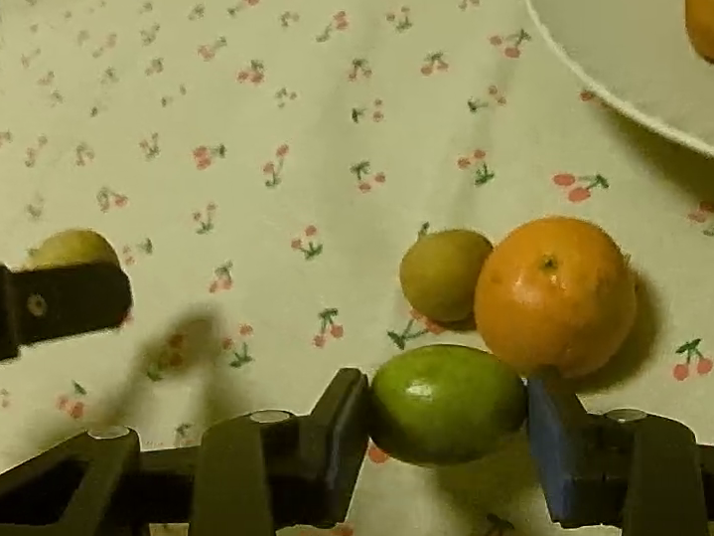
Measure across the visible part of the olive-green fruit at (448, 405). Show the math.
Physical span: about 2.2 cm
Endpoints: (448, 344), (448, 463)
Span in pixels = 463 - 344 = 119 px
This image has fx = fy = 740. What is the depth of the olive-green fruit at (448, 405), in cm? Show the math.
Depth = focal length * physical span / span in pixels = 740 * 2.2 / 119 = 13.7 cm
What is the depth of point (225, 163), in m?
0.287
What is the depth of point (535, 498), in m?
0.177
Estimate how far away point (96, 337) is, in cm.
24.6
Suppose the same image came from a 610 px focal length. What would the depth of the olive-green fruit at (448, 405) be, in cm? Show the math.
Depth = focal length * physical span / span in pixels = 610 * 2.2 / 119 = 11.3 cm
